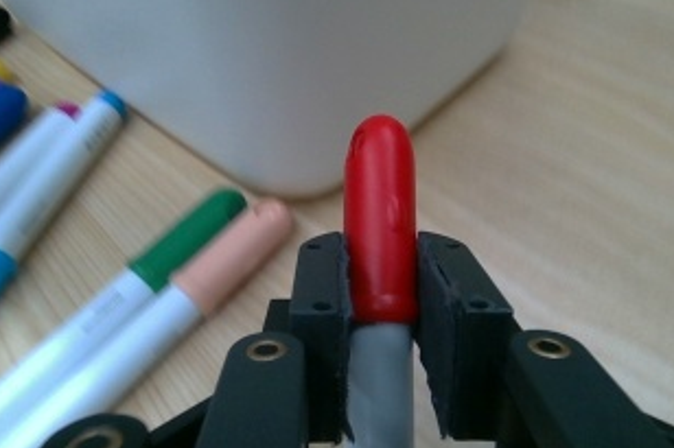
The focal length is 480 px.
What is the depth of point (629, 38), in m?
0.240
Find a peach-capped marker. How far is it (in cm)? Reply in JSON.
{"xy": [233, 254], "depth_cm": 15.7}
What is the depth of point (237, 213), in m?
0.173
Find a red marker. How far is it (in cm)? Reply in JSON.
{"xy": [381, 162], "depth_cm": 10.8}
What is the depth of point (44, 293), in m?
0.170
